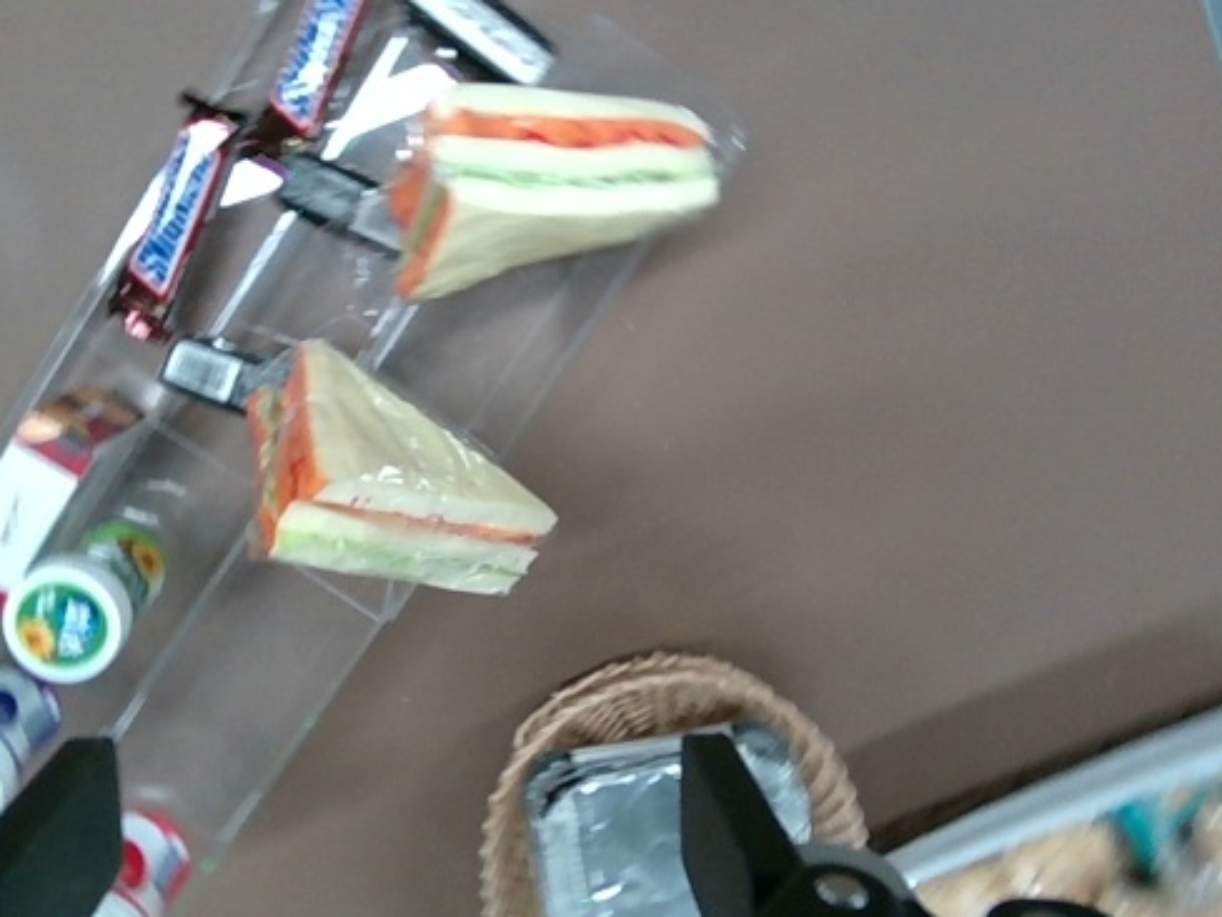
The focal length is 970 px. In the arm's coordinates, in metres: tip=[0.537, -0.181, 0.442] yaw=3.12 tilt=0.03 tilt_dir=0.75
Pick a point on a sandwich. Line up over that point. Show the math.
Sandwich: at (371, 492)
Going straight down, the gripper lands at: (472, 389)
Gap right in the picture ≈ -0.032 m
Gap up in the picture ≈ -0.007 m
Picture right, in the arm's axes = (cos(yaw), sin(yaw)) = (cos(3.12), sin(3.12)) = (-1.000, 0.022)
Picture up, in the arm's axes = (-sin(yaw), cos(yaw)) = (-0.022, -1.000)
Move = gap right × picture right + gap up × picture up = -0.032 × (-1.000, 0.022) + (-0.007) × (-0.022, -1.000) = (0.032, 0.006) m
Target = tip + move = (0.537, -0.181) + (0.032, 0.006) = (0.569, -0.175) m
Length of the move = √(0.032² + 0.006²) = 0.033 m
Lined up to begin with (within 0.02 m)? 0.033 ≥ 0.02, so no
